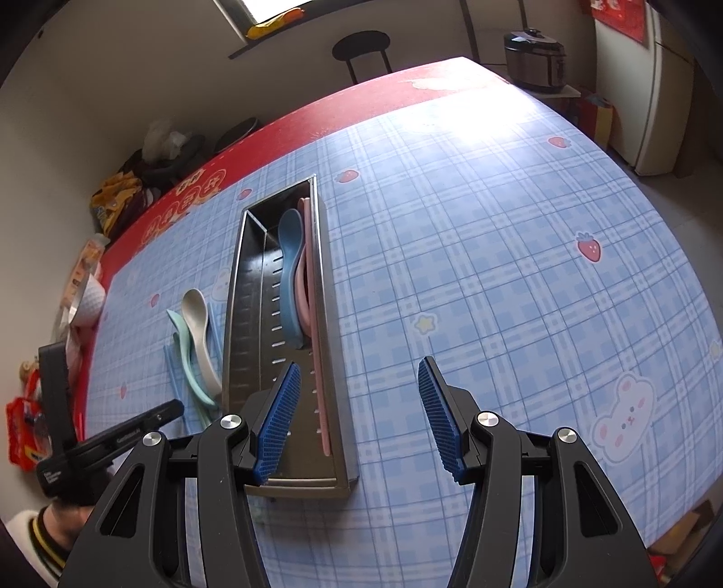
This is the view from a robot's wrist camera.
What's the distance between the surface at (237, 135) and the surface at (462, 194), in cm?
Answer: Roughly 111.6 cm
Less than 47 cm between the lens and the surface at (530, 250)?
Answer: Yes
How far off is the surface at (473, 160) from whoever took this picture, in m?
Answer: Roughly 0.255 m
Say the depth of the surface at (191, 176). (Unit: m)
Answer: Roughly 0.562 m
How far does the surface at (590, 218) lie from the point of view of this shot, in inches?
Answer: Roughly 7.0 in
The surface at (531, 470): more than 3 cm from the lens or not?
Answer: Yes
